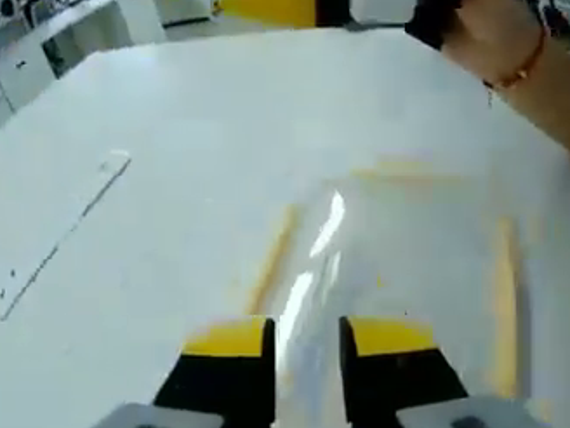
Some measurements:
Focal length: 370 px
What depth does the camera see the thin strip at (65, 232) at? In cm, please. 40.3 centimetres.
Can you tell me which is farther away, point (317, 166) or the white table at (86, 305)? Point (317, 166).
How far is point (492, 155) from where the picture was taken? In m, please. 0.345 metres.
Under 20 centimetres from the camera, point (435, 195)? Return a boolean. False
